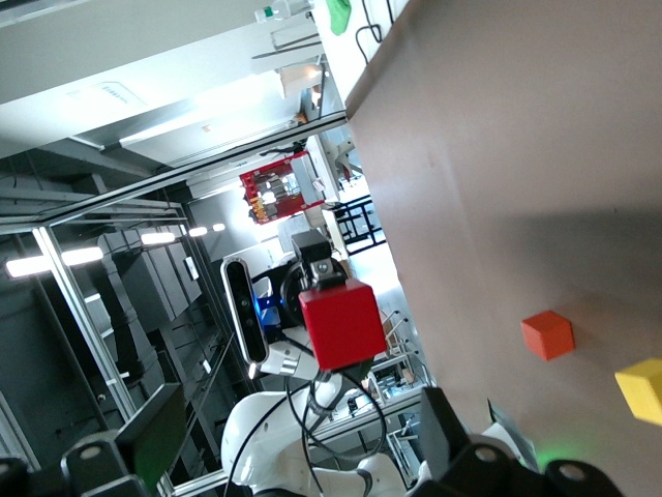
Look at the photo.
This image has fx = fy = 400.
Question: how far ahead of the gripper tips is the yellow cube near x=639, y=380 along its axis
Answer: 229 millimeters

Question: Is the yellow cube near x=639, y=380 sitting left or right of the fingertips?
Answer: Right

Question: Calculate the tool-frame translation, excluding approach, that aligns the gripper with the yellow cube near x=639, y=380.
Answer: 326 millimeters to the right, 101 millimeters down

